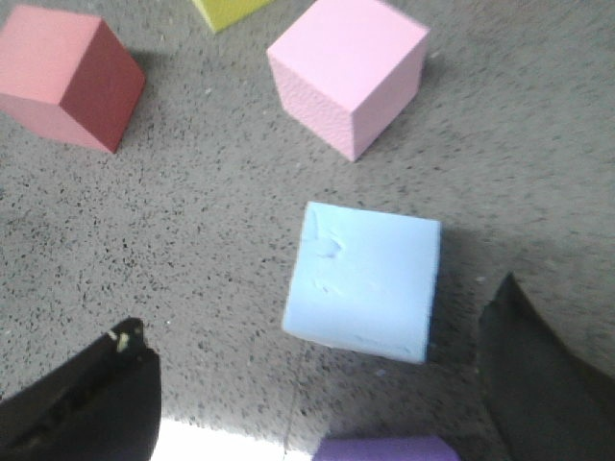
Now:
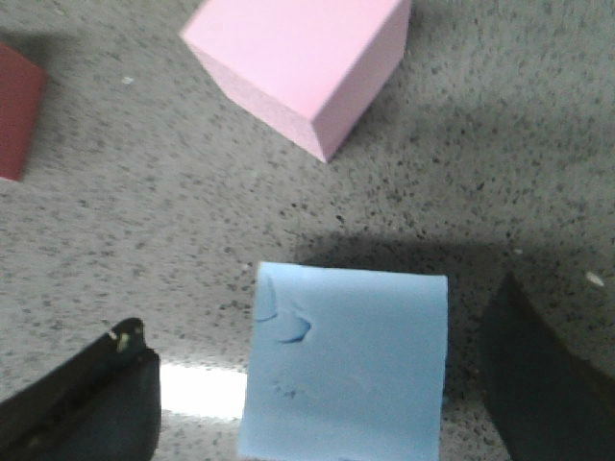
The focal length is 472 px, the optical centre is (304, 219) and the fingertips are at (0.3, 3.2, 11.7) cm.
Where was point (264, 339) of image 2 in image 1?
[308, 253]
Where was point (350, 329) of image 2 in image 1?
[369, 251]
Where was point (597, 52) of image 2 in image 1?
[560, 103]
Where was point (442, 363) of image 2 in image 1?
[431, 276]
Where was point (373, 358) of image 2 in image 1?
[384, 270]
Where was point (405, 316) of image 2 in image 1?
[407, 244]
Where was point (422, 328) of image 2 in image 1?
[419, 253]
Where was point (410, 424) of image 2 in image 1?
[407, 315]
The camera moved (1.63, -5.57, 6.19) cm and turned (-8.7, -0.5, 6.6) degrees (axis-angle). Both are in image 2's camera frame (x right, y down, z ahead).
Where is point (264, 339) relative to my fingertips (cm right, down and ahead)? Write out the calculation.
Same point in image 1: (308, 253)
Lens distortion: small
Corrected for the turn = (308, 253) rotated by (8.7, 0.5, -6.6) degrees = (312, 180)
Parallax in y = 180 − 339 = -159 px
Pixels from centre = 180 − 219 = -39 px
Depth = (focal length × move down − pixels from centre × move ahead) ÷ parallax = (472 × (-5.57) − (-39) × 6.19) ÷ (-159) = (-2629.04 − (-241.41)) ÷ (-159) = -2387.63 ÷ (-159) = 15.0 cm
Right of the camera = (x − centre x) × depth ÷ focal length = (264 − 304) × 15.0 ÷ 472 = -1.3 cm
Down from the camera = (y − centre y) × depth ÷ focal length = (339 − 219) × 15.0 ÷ 472 = 3.8 cm
From the fingertips = (right, down, depth) − fingertips = (-1.3, 3.8, 15.0) − (0.3, 3.2, 11.7) = (-1.6, 0.6, 3.3) cm
Between the fingers? no
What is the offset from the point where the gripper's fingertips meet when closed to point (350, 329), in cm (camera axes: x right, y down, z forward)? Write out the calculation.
Same point in image 1: (369, 251)
Lens distortion: small
Corrected for the turn = (369, 251) rotated by (8.7, 0.5, -6.6) degrees = (372, 171)
Parallax in y = 171 − 329 = -158 px
Pixels from centre = 171 − 219 = -48 px
Depth = (focal length × move down − pixels from centre × move ahead) ÷ parallax = (472 × (-5.57) − (-48) × 6.19) ÷ (-158) = (-2629.04 − (-297.12)) ÷ (-158) = -2331.92 ÷ (-158) = 14.8 cm
Right of the camera = (x − centre x) × depth ÷ focal length = (350 − 304) × 14.8 ÷ 472 = 1.4 cm
Down from the camera = (y − centre y) × depth ÷ focal length = (329 − 219) × 14.8 ÷ 472 = 3.4 cm
From the fingertips = (right, down, depth) − fingertips = (1.4, 3.4, 14.8) − (0.3, 3.2, 11.7) = (1.1, 0.2, 3.1) cm
Between the fingers? no
